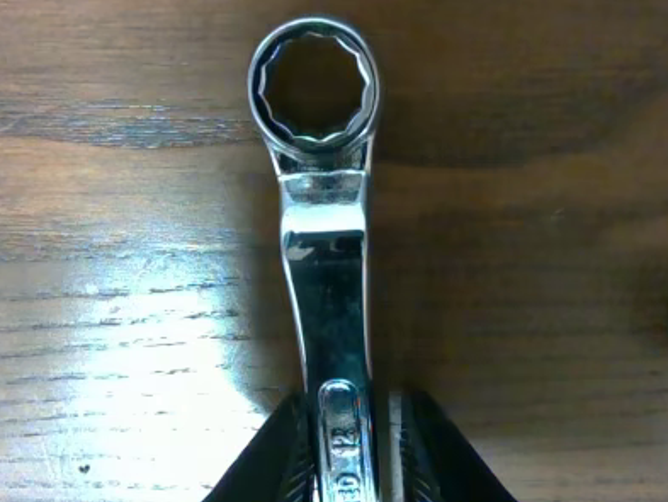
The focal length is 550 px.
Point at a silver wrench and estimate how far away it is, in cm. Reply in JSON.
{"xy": [320, 164], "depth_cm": 7.8}
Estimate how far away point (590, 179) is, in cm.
8.5
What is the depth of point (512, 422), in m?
0.097
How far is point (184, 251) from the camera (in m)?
0.090
